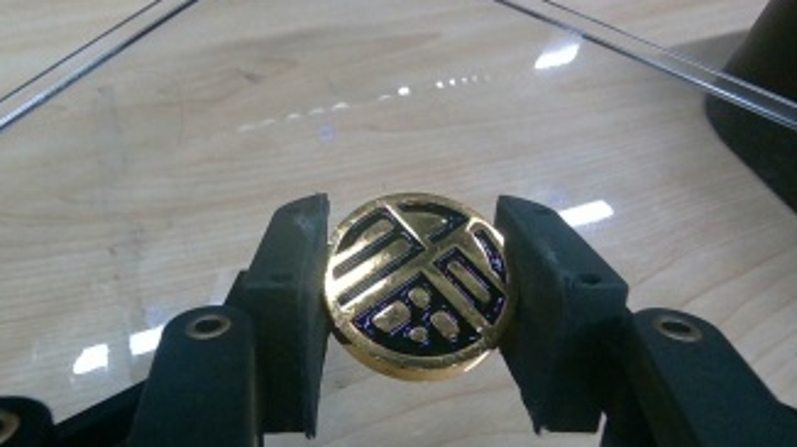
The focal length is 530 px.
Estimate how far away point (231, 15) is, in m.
0.262
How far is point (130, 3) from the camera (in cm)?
26.6
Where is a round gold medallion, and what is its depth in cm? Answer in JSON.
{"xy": [416, 269], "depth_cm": 8.2}
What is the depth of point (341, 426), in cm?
14.7
